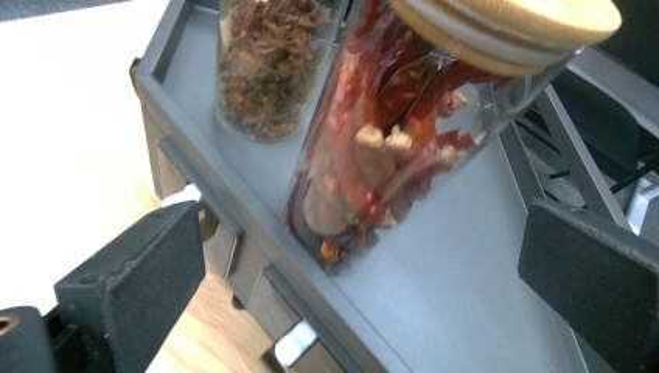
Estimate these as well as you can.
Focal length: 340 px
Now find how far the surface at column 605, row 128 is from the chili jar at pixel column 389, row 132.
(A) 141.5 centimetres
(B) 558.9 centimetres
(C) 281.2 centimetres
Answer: A
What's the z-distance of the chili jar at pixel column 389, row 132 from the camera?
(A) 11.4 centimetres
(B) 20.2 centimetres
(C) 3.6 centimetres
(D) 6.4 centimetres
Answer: A
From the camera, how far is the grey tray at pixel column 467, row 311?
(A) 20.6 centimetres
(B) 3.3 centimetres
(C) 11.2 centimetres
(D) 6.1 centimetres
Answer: A
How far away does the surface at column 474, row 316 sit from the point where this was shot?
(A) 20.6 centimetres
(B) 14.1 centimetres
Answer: A
